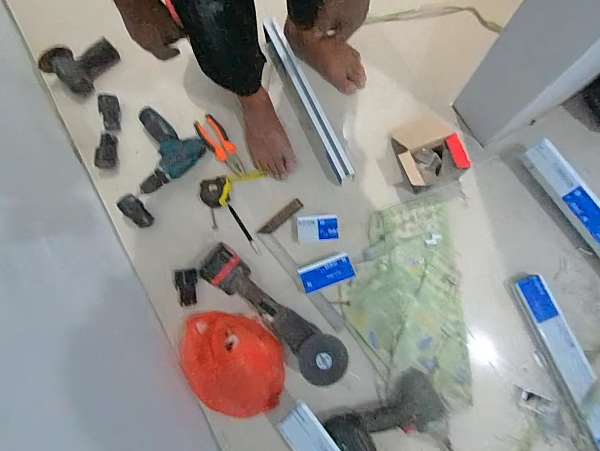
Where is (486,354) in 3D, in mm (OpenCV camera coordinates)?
(411, 285, 733)

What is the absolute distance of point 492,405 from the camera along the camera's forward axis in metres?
0.70

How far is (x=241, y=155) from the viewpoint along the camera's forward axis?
0.86 meters

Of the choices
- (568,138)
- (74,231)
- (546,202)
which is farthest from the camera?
(568,138)

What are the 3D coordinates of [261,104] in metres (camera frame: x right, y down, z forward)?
(-0.091, -0.289, 0.824)

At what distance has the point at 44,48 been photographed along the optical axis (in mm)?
924

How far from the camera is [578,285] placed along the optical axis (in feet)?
2.44

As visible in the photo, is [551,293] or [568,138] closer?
[551,293]

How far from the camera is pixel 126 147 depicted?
903mm

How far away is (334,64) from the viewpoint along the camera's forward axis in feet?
2.90

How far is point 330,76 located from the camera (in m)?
0.89

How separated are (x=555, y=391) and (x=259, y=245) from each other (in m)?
0.71

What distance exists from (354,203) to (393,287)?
0.707 ft

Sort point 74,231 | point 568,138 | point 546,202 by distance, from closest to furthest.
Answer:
point 74,231 → point 546,202 → point 568,138

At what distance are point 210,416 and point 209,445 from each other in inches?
2.14

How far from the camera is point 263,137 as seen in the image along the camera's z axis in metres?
0.82

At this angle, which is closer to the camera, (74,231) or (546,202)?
(74,231)

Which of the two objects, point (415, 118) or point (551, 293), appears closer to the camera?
point (551, 293)

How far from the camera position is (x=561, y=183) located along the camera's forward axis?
73.6 centimetres

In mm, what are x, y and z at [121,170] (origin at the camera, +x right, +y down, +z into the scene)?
(-452, -139, 896)

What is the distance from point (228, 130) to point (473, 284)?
0.70 m

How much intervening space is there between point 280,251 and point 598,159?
923mm

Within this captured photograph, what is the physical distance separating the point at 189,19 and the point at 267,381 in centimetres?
69.4
